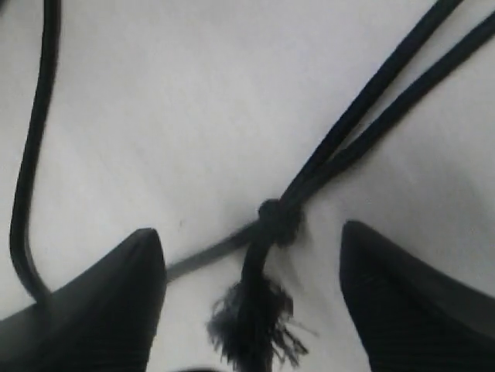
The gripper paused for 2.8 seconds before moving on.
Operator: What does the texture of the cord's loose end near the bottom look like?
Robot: frayed and fuzzy
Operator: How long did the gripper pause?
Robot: 2.8 seconds
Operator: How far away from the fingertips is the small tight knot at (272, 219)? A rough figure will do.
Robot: 2 inches
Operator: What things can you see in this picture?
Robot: dark knotted cord, pale surface, dark gripper fingers
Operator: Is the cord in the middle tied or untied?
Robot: tied
